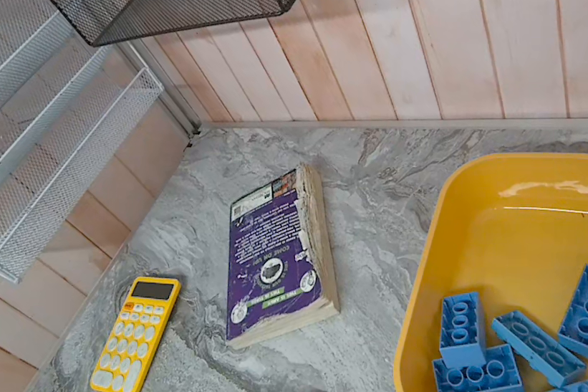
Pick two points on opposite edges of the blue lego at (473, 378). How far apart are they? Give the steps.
Physical size ≈ 6.4 cm
Edge pixels: (436, 387), (517, 369)
Apparent size = √((517 - 436)² + (387 - 369)²) = 83 px
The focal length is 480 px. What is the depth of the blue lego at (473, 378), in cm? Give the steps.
Distance from the camera = focal length · physical size / apparent size = 480 · 6.4 / 83 = 37.0 cm
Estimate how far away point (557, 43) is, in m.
0.495
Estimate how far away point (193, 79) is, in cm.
84.6
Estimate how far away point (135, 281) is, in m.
0.668
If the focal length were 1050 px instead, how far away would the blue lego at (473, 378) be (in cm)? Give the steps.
Distance from the camera = focal length · physical size / apparent size = 1050 · 6.4 / 83 = 81.0 cm
